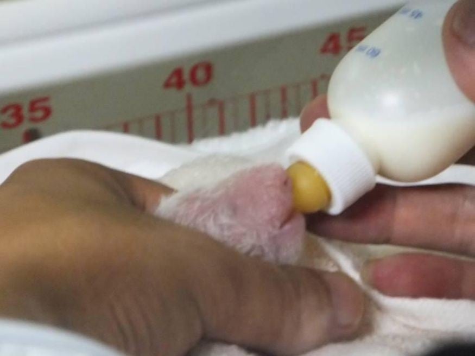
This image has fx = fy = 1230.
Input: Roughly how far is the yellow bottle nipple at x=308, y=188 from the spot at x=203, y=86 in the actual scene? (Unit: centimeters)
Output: roughly 13 centimeters
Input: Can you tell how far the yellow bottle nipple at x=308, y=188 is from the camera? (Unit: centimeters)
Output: roughly 39 centimeters
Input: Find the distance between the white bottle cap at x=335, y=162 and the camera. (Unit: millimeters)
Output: roughly 388 millimeters
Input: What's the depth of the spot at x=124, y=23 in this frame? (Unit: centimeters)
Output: roughly 45 centimeters
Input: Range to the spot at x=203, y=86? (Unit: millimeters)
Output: roughly 510 millimeters
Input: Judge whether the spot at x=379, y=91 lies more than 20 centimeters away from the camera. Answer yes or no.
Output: yes
